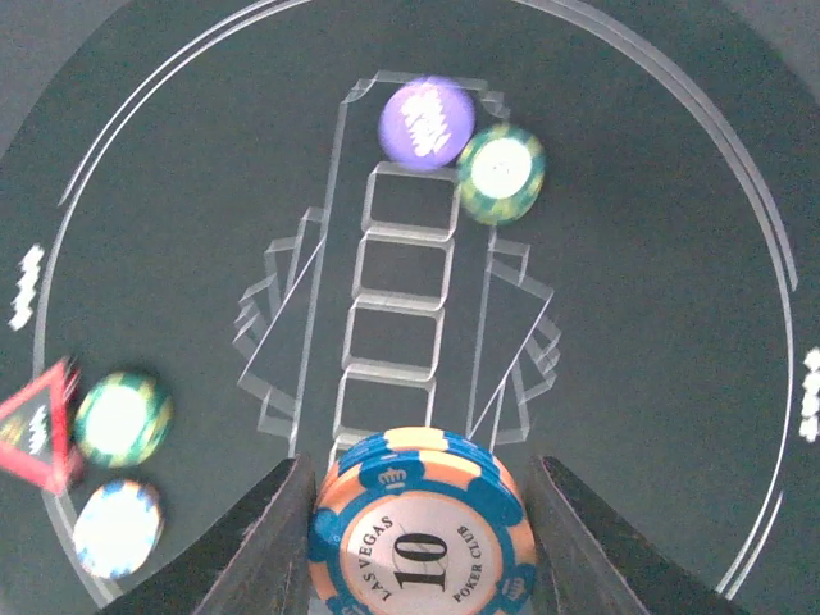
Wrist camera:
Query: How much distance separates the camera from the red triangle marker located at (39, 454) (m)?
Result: That's 0.251 metres.
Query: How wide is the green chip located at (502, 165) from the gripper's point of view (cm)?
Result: Something like 4.0 centimetres.
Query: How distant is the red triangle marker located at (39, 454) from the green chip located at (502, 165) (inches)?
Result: They're about 10.7 inches apart.
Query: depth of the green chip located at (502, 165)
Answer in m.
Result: It's roughly 0.239 metres from the lens.
